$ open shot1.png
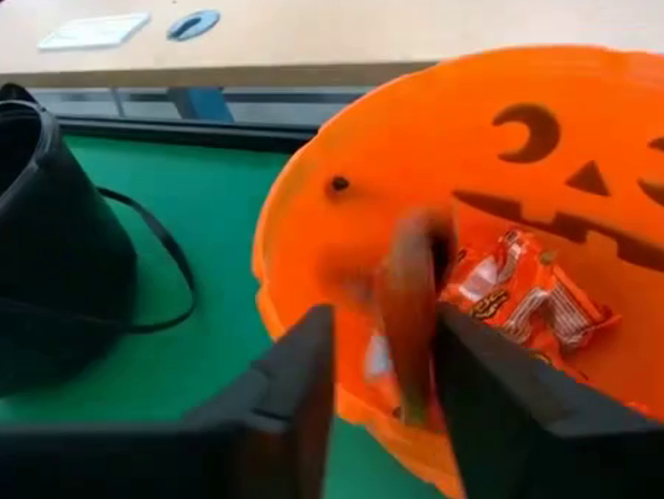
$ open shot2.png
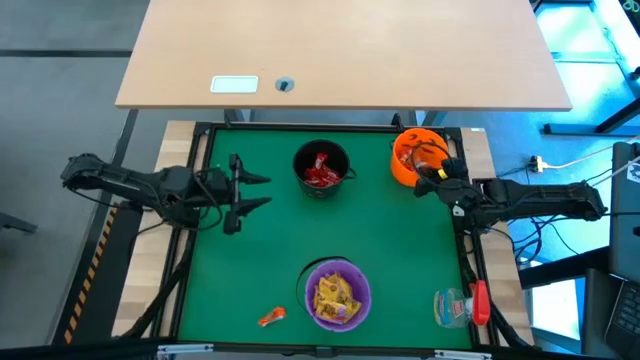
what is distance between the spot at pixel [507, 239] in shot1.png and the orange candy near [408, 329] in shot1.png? 17.7 cm
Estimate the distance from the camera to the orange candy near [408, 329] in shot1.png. 9.8 cm
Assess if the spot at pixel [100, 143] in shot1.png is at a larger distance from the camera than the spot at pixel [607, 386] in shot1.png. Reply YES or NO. YES
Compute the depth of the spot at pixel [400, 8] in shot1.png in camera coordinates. 50.7 cm
